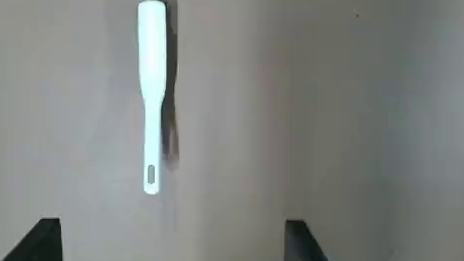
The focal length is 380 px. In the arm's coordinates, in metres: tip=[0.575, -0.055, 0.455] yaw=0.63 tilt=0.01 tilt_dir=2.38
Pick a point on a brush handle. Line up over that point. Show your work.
Brush handle: at (153, 107)
Spot straight below the gripper: (196, 101)
Error right in the image ≈ -0.062 m
Error up in the image ≈ -0.004 m
Image right, in the arm's axes = (cos(yaw), sin(yaw)) = (cos(0.63), sin(0.63)) = (0.808, 0.589)
Image up, in the arm's axes = (-sin(yaw), cos(yaw)) = (-0.589, 0.808)
Move = error right × image right + error up × image up = -0.062 × (0.808, 0.589) + (-0.004) × (-0.589, 0.808) = (-0.048, -0.040) m
Goal = tip + move = (0.575, -0.055) + (-0.048, -0.040) = (0.527, -0.095) m
Length of the move = √((-0.048)² + (-0.040)²) = 0.062 m
Lined up to begin with (within 0.02 m)? 0.062 ≥ 0.02, so no
